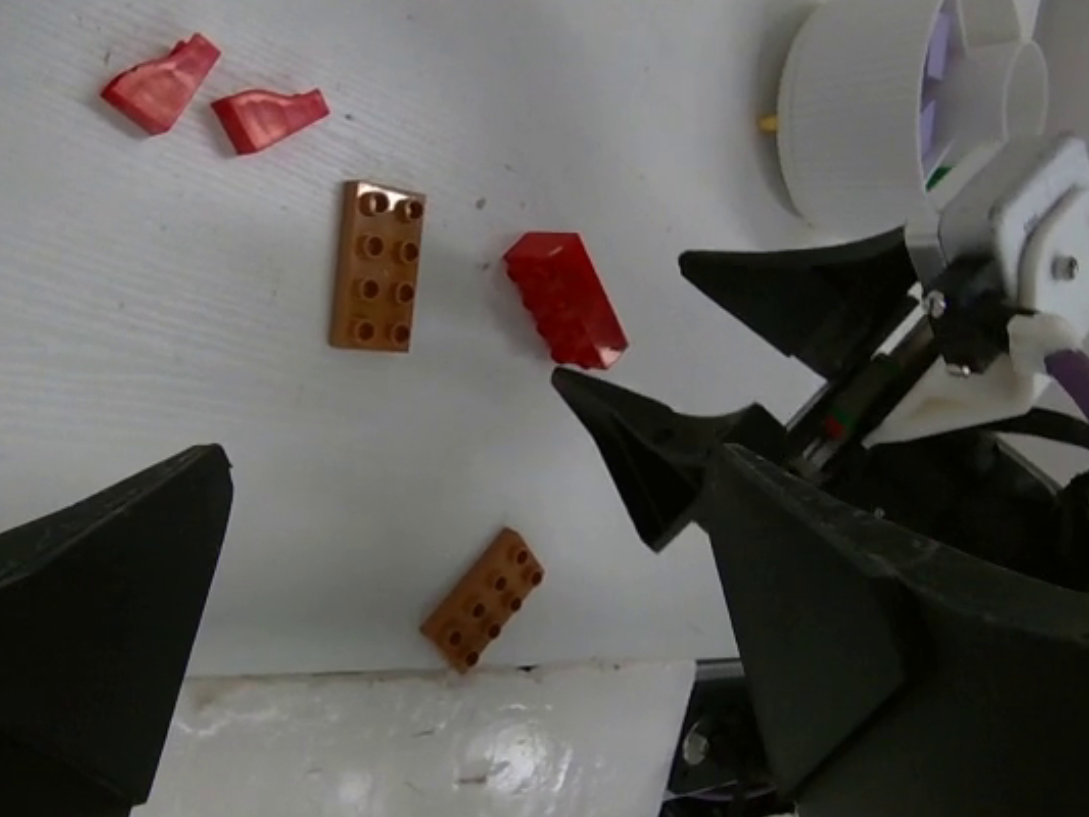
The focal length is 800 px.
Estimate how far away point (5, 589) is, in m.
0.085
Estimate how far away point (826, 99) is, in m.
0.425
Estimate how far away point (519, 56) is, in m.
0.347
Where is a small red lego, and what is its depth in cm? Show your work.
Position in the image: (552, 270)
Edges: (533, 233), (596, 368)
Apparent size = sqrt((596 - 533)**2 + (368 - 233)**2) = 149 px
Physical size ~ 6.8 cm
Distance = focal length * physical size / apparent size = 800 * 6.8 / 149 = 36.5 cm
